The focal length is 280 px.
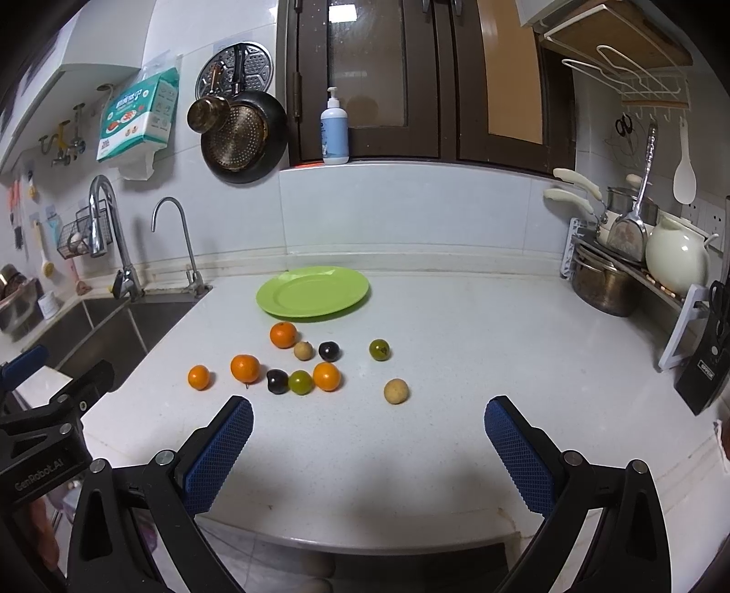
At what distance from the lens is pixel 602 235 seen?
43.8 centimetres

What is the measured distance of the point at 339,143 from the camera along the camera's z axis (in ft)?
1.714

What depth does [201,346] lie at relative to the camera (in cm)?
40.1

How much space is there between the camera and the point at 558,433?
0.796ft

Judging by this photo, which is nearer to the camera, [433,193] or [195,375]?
[195,375]

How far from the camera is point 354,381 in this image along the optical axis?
13.35 inches

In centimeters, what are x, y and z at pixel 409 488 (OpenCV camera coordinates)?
(3.6, 15.5, 21.4)

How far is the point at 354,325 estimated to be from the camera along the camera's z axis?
450 millimetres

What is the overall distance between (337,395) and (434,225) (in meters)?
0.444

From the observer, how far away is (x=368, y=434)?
0.270m

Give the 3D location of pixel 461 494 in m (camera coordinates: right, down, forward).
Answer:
(0.082, 0.160, 0.203)

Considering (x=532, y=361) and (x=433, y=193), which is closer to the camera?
(x=532, y=361)

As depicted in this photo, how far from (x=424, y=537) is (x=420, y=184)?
23.61 inches

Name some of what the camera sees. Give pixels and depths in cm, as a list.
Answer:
- tan fruit (395,391): 29.6 cm

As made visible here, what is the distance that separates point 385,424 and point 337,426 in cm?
5.0

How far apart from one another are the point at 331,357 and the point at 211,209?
1.709ft

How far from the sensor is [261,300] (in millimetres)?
495

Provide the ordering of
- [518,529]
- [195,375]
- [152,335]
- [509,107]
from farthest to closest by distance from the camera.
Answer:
[509,107]
[152,335]
[195,375]
[518,529]
